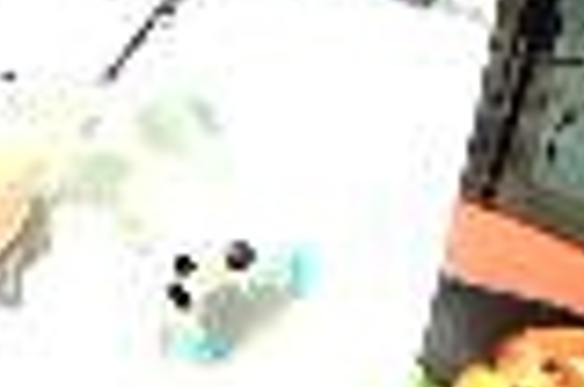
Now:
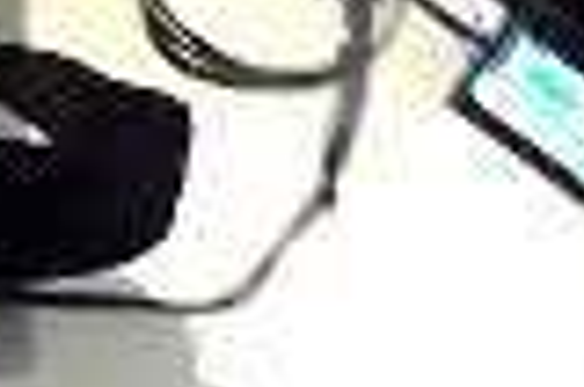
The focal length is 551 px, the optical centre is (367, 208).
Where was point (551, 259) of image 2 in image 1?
[378, 48]
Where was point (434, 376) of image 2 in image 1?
[249, 132]
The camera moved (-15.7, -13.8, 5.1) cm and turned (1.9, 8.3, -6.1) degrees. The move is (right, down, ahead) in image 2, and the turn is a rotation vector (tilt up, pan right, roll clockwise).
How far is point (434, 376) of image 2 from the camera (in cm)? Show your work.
In image 1: (249, 132)
Lens distortion: small
Corrected for the turn = (249, 132) rotated by (-1.9, -8.3, 6.1) degrees = (171, 131)
Shift in x = 171 − 434 = -263 px
Pixels from centre = 171 − 367 = -196 px
Depth = (focal length × move right − pixels from centre × move ahead) ÷ shift = (551 × (-15.7) − (-196) × 5.1) ÷ (-263) = (-8650.7 − (-999.6)) ÷ (-263) = -7651.1 ÷ (-263) = 29.1 cm
